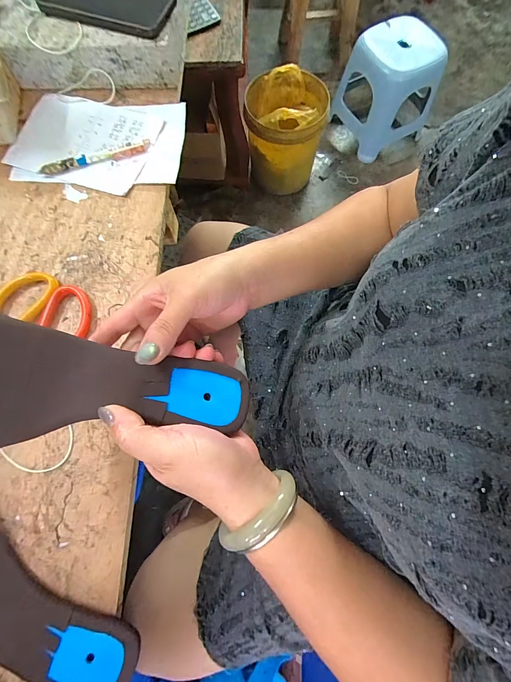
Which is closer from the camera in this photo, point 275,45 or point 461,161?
point 461,161

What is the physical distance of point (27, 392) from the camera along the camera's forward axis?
0.21m

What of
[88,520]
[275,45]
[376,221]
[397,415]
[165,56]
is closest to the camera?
[397,415]

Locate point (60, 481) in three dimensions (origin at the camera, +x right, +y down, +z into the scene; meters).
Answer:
(-0.185, 0.134, 0.298)

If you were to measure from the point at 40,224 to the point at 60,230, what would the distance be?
27mm

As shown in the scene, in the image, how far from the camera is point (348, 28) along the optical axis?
124.8 centimetres

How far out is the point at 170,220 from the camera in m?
0.44

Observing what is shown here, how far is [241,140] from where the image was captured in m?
1.06

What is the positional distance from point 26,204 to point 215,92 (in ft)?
2.45

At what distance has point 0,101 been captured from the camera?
1.250 feet

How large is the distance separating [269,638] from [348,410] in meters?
0.32

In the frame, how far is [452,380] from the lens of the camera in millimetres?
180

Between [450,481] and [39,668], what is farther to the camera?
[39,668]

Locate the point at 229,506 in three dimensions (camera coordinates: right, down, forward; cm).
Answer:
(-1.8, 11.3, 21.3)

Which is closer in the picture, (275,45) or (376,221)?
(376,221)

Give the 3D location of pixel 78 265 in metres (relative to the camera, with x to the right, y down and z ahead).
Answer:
(-0.204, -0.088, 0.362)

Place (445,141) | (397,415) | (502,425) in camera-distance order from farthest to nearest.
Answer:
(445,141), (397,415), (502,425)

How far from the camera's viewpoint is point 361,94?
4.307 feet

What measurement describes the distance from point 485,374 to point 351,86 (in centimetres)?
153.4

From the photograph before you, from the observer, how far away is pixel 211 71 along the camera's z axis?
2.693 feet

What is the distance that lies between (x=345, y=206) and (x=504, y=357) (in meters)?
0.24

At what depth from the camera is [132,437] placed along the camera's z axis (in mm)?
203

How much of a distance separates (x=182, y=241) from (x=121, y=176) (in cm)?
19.8
